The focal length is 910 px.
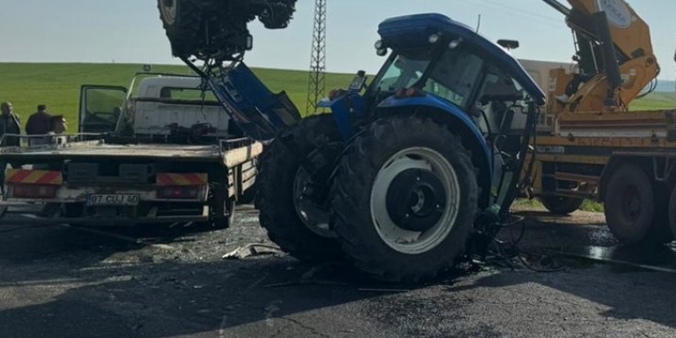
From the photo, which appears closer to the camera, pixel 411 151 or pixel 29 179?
pixel 411 151

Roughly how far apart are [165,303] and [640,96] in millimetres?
9078

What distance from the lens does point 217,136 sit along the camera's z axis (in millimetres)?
12793

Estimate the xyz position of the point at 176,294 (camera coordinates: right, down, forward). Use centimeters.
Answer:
(-125, 99, 743)

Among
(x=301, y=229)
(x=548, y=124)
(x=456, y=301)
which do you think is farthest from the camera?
(x=548, y=124)

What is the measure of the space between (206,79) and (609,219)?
16.6 ft

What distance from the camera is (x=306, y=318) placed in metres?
6.57

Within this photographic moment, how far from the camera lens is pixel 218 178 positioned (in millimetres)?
9658

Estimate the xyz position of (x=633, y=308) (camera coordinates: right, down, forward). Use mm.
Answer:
(2258, 1071, 6838)

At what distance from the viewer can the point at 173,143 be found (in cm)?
1274

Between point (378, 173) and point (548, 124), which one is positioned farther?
point (548, 124)

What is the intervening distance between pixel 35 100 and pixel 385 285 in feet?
177

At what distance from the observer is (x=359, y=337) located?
603 cm

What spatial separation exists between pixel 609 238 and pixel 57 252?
6.39 m

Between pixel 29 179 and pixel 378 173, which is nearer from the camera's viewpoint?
pixel 378 173

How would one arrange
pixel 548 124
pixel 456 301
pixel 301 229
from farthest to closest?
1. pixel 548 124
2. pixel 301 229
3. pixel 456 301

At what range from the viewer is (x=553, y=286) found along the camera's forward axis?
302 inches

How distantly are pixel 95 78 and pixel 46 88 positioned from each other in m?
6.01

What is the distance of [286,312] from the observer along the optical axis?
6.75 meters

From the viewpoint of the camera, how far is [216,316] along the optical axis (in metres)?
6.68

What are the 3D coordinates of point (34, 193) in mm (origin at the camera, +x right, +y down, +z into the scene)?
(-2998, 235, 9501)

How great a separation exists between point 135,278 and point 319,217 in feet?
5.78

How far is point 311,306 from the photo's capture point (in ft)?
22.8
